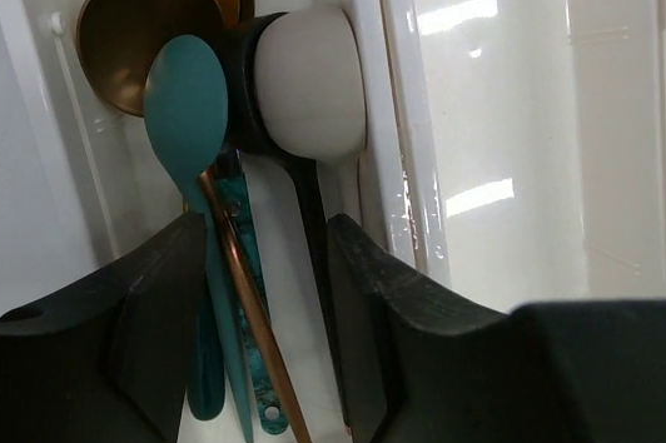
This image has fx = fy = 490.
<question>Distance between end-effector fingertips and the spoons located at (163, 23)?</question>
<answer>6.8 centimetres</answer>
